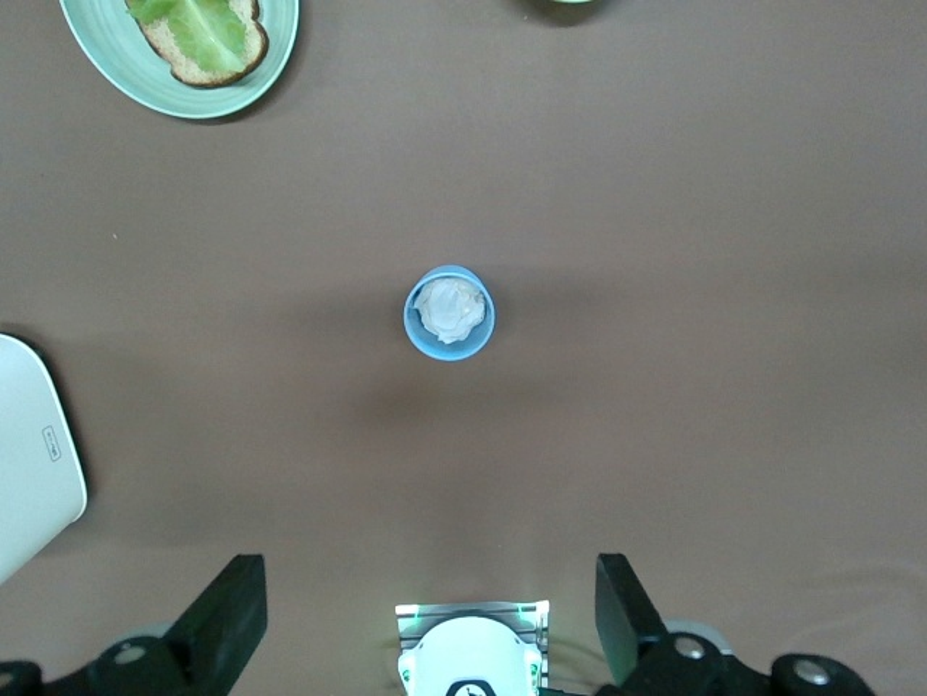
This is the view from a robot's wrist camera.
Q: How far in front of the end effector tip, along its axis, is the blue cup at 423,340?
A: 366 millimeters
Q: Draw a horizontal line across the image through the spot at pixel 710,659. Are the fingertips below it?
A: no
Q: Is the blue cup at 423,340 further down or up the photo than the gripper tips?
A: up
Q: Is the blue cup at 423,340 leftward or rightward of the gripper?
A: left
